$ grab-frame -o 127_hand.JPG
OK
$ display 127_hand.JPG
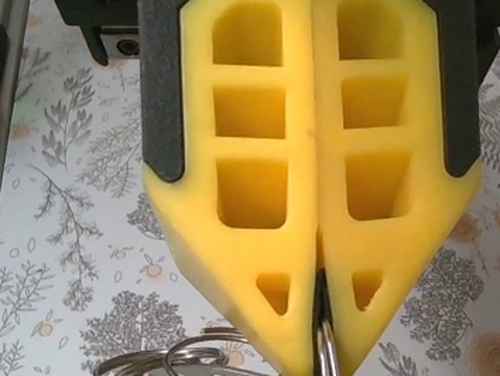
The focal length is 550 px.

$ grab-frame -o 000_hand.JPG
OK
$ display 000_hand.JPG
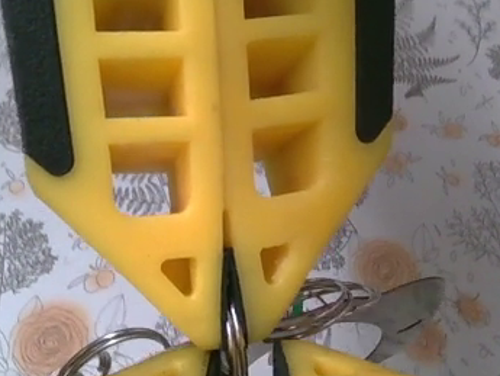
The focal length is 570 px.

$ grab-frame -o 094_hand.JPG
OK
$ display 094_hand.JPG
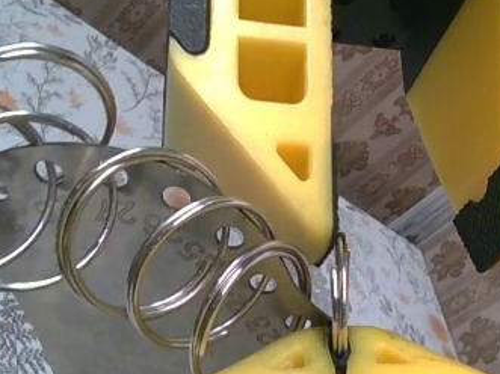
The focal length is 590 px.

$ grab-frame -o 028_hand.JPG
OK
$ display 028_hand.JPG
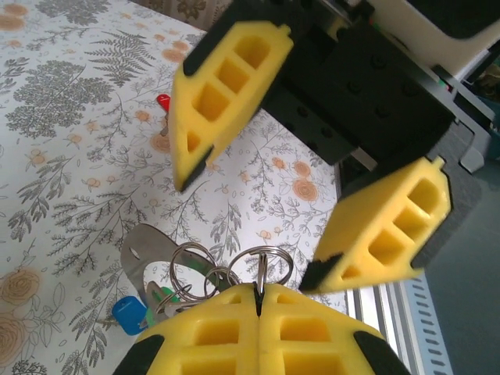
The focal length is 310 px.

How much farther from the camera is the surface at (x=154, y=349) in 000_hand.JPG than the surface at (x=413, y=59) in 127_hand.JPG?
220 mm.
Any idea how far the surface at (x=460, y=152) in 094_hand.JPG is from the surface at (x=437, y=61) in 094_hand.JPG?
Approx. 27 mm.
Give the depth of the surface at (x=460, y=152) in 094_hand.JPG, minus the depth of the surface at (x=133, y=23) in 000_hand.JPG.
36 mm.
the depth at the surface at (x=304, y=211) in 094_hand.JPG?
Approx. 91 mm.
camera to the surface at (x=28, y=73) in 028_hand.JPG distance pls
Approx. 394 mm.
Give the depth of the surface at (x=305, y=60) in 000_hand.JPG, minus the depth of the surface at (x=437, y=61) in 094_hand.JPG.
-51 mm.
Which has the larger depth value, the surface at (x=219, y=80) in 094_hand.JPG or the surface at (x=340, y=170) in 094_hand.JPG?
The surface at (x=340, y=170) in 094_hand.JPG.
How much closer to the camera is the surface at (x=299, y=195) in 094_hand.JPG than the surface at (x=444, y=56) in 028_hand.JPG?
29 mm.
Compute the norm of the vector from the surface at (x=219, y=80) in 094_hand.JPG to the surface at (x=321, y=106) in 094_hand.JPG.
Approx. 16 mm.
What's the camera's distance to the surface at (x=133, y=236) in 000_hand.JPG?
Approx. 77 mm.
